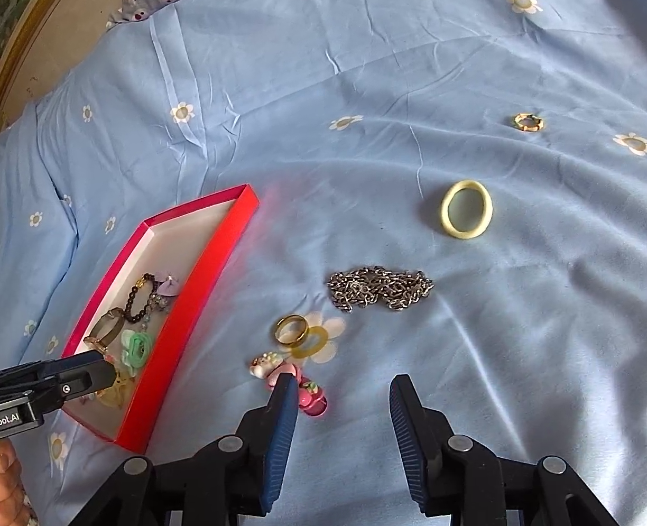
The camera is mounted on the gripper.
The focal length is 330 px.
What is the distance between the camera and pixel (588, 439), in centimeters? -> 8 cm
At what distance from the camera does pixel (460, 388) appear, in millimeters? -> 128 mm
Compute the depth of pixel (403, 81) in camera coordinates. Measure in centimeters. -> 38 cm
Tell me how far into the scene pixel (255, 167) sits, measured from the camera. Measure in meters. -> 0.41 m
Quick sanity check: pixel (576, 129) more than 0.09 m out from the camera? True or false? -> true
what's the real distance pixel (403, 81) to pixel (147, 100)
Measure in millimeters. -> 478 mm
